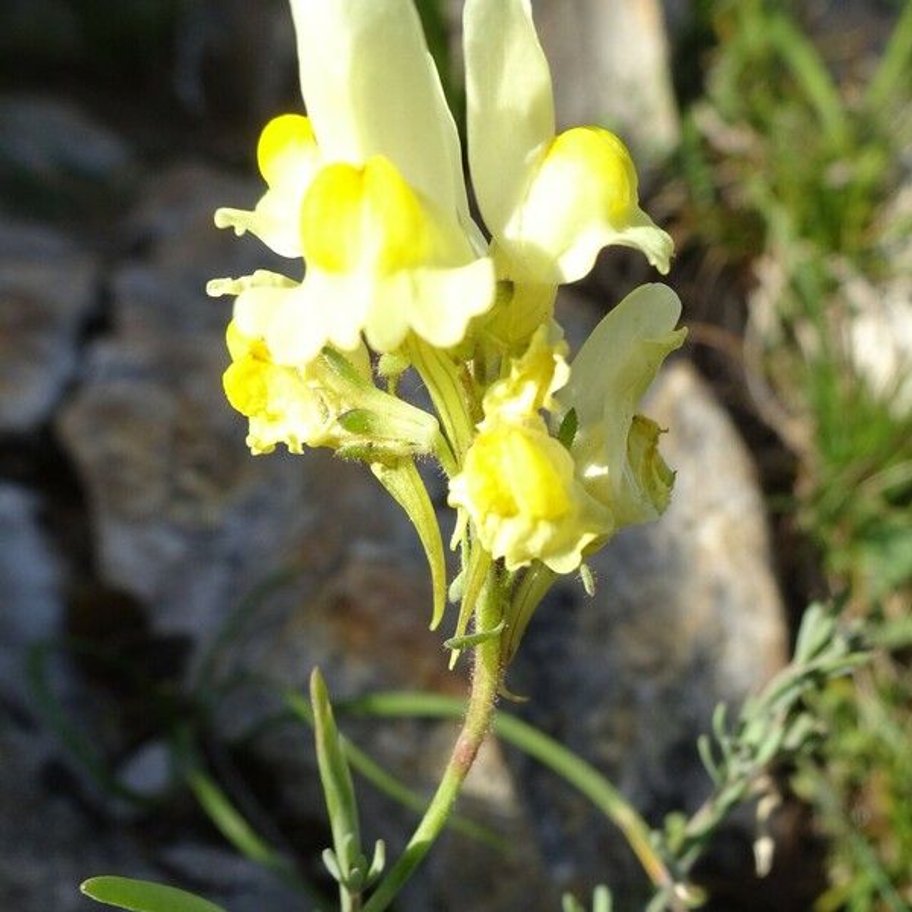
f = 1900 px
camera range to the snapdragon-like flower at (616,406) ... 0.158 meters
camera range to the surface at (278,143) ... 0.156 meters
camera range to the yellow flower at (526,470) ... 0.145 meters
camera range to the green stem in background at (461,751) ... 0.155 meters
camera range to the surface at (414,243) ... 0.147 meters
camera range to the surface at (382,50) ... 0.149 meters
